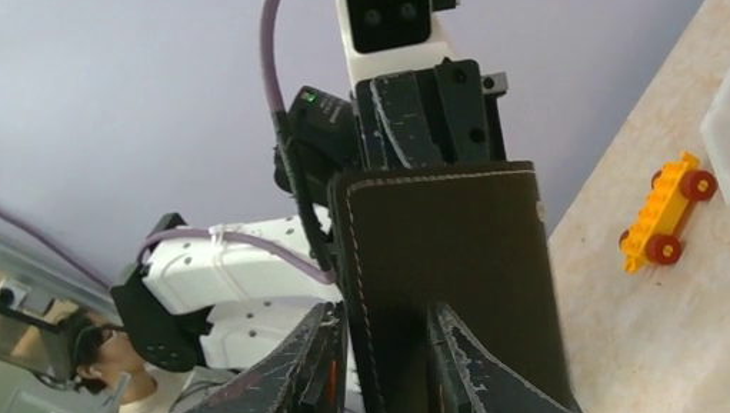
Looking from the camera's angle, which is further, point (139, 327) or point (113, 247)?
point (113, 247)

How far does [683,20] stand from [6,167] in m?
0.898

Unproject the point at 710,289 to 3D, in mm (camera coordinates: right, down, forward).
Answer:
(271, 65, 467)

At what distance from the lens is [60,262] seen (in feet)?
2.823

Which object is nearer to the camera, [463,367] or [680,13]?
[463,367]

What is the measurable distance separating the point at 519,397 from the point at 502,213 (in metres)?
0.079

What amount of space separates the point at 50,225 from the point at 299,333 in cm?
83.8

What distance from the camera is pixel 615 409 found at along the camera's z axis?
500mm

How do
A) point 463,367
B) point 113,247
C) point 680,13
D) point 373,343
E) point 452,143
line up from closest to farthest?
1. point 463,367
2. point 373,343
3. point 452,143
4. point 680,13
5. point 113,247

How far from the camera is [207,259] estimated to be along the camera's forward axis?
49.8 cm

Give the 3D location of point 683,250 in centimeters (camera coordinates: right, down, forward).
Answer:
(27.8, 3.9, 52.1)

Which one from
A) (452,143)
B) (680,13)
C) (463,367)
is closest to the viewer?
(463,367)

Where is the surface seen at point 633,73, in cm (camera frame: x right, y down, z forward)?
(34.9, -17.3, 78.9)

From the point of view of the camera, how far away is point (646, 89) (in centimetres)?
73.9

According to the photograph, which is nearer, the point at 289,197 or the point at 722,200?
the point at 722,200

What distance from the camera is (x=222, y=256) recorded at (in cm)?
49.3

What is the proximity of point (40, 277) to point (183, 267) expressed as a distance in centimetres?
44.7

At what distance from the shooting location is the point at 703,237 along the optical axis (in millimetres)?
506

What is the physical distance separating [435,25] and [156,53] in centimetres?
55.6

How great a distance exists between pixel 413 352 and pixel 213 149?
71.7cm

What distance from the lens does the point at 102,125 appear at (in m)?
0.814

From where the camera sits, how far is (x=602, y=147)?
0.818 meters

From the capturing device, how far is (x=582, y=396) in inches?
21.82
